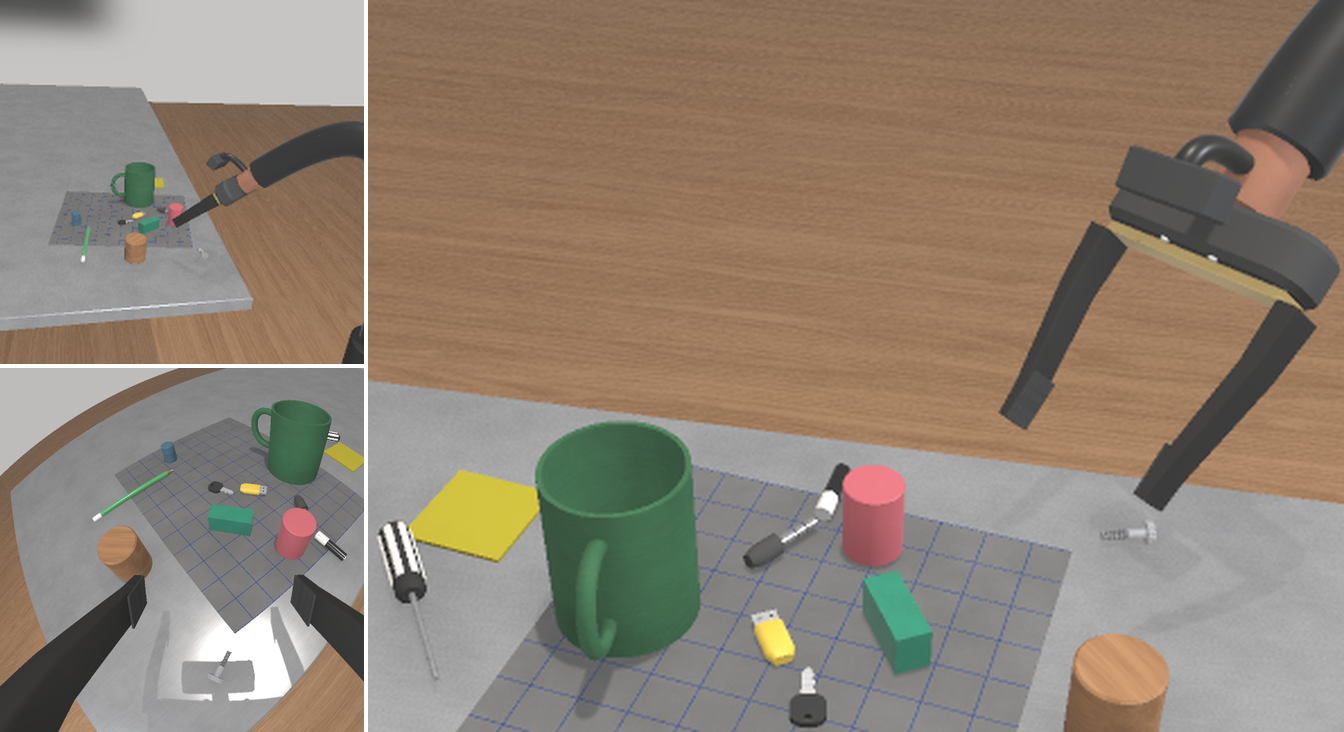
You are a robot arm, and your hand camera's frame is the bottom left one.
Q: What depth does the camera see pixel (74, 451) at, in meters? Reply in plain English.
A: Pixel (74, 451) sits 0.473 m from the camera.
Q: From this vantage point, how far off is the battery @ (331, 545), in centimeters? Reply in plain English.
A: The z-distance from the camera to the battery @ (331, 545) is 20.7 cm.
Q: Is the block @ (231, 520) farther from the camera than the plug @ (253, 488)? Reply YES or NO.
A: NO
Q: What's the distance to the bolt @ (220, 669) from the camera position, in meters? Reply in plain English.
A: The z-distance from the camera to the bolt @ (220, 669) is 0.174 m.
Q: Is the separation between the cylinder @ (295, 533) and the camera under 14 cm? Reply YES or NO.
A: NO
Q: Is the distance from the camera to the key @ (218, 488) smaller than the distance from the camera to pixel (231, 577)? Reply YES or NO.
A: NO
